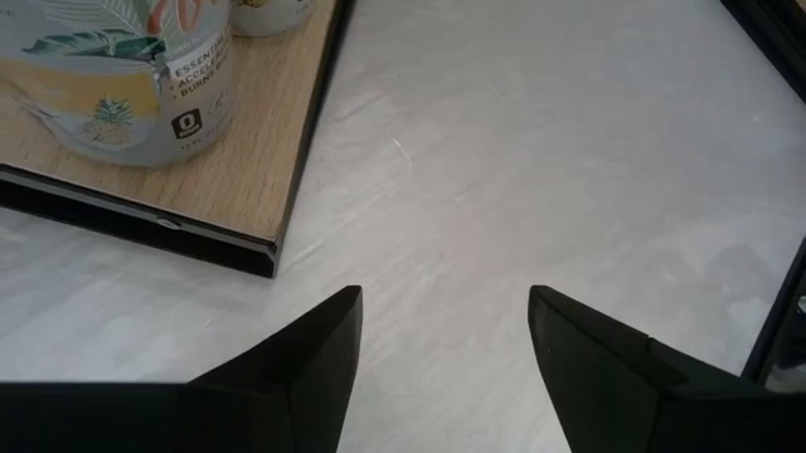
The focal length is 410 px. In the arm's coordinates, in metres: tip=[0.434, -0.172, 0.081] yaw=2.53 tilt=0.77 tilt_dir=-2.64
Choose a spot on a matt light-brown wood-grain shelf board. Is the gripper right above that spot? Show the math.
Matt light-brown wood-grain shelf board: at (215, 176)
Spot straight below the gripper: (355, 328)
Error right in the image ≈ -0.062 m
Error up in the image ≈ 0.043 m
Image right, in the arm's axes = (cos(yaw), sin(yaw)) = (cos(2.53), sin(2.53)) = (-0.819, 0.574)
Image up, in the arm's axes = (-sin(yaw), cos(yaw)) = (-0.574, -0.819)
Move = error right × image right + error up × image up = -0.062 × (-0.819, 0.574) + 0.043 × (-0.574, -0.819) = (0.026, -0.071) m
New position = tip + move = (0.434, -0.172) + (0.026, -0.071) = (0.460, -0.243) m
Length of the move = √(0.026² + (-0.071)²) = 0.076 m
Lined up (within 0.02 m)? 0.076 ≥ 0.02, so no
